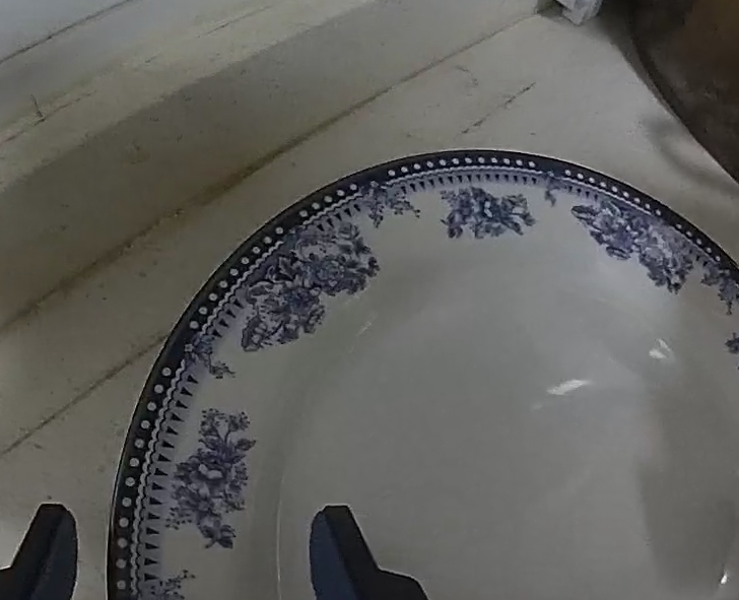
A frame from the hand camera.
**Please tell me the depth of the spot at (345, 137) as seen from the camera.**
~195 mm

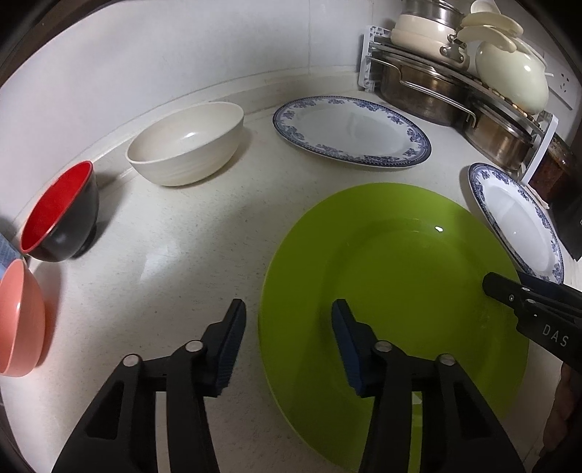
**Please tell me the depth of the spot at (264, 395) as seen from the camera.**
~105 mm

